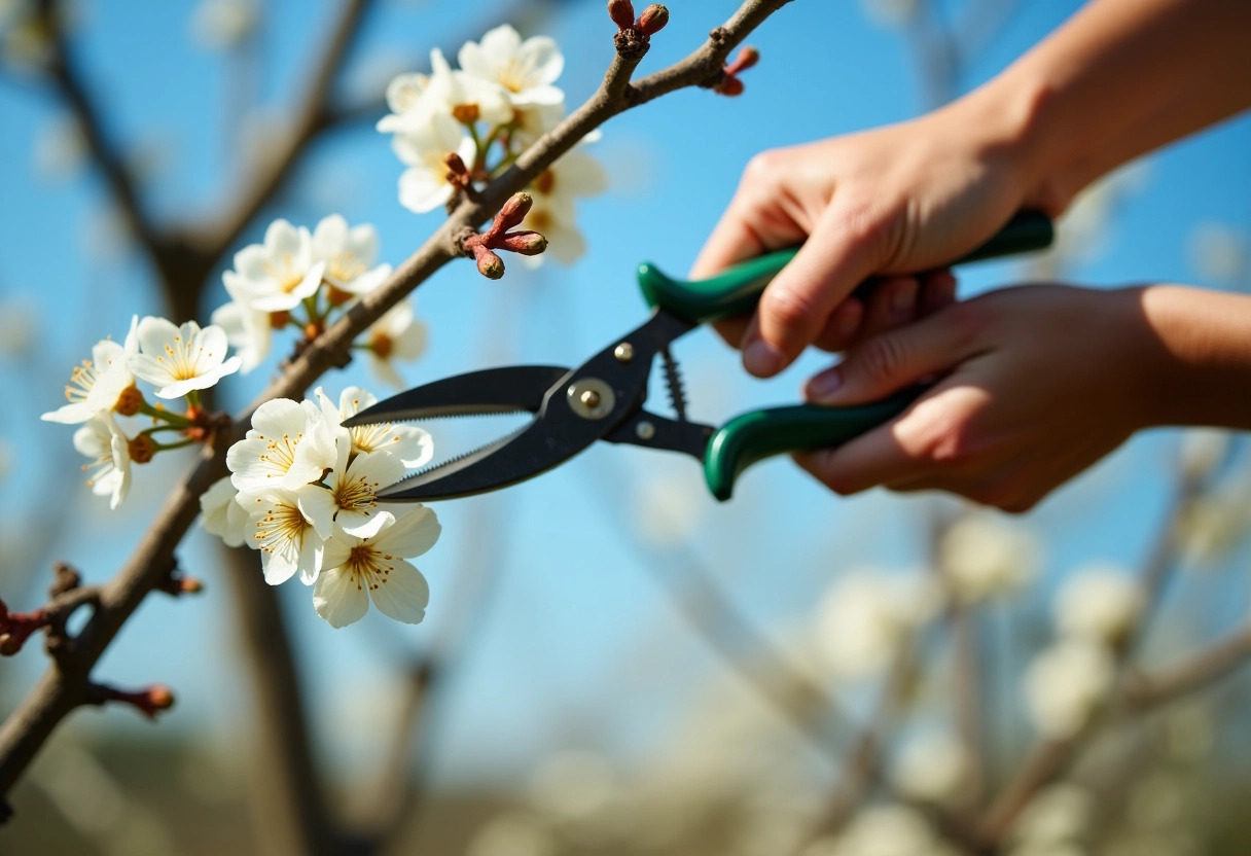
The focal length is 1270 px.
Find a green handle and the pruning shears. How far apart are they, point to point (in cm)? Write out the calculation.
Green handle: pixel (765, 268), depth ≈ 40.2 cm
Pruning shears: pixel (623, 392), depth ≈ 37.7 cm
Offset in the image plane ≈ 6.0 cm
Depth offset = 40.2 - 37.7 = 2.5 cm
Distance = √(offset in the image plane² + depth offset²) = √(6.0² + 2.5²) = 6.5 cm
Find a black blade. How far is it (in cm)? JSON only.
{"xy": [468, 395], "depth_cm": 34.3}
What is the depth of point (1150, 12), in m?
0.425
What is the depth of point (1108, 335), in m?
0.399
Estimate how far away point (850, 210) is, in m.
0.386
